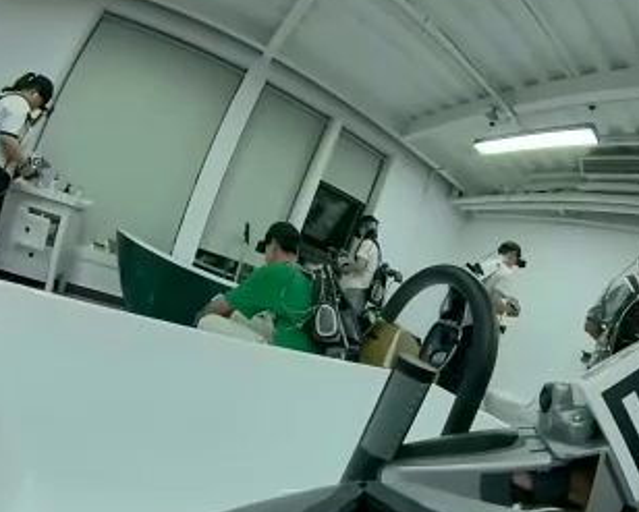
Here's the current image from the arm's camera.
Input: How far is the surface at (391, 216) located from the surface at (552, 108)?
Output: 2.11 metres.
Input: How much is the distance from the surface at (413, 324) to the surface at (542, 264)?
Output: 1.79 metres.
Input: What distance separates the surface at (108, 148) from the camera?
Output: 2.75 metres.
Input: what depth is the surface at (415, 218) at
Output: 4.02 metres.
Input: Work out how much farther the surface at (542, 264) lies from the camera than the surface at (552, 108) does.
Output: 0.88 metres.
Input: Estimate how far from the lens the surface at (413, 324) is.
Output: 3.98 metres.
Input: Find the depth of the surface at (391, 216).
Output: 3.86 metres.
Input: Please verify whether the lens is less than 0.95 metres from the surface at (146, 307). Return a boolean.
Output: False
